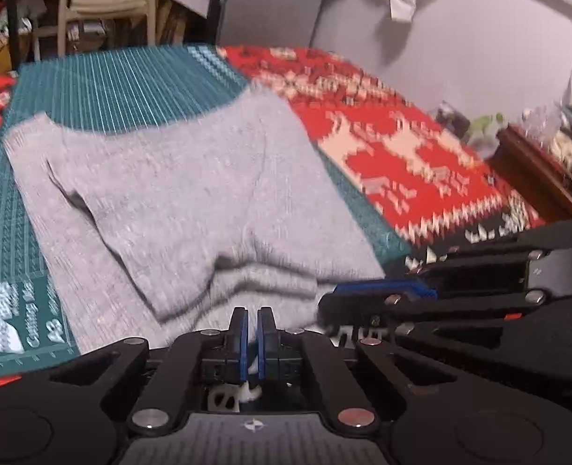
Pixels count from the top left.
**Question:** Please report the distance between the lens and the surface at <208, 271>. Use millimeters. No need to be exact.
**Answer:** about 168 mm

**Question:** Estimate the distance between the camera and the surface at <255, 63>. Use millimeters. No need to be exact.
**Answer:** about 477 mm

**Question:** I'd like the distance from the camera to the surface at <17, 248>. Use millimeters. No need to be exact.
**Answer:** about 172 mm

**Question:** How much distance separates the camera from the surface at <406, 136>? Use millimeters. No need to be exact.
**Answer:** about 414 mm

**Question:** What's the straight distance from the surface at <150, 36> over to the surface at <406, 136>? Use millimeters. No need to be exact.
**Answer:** about 1028 mm

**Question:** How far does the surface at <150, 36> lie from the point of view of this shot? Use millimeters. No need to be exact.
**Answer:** about 1016 mm

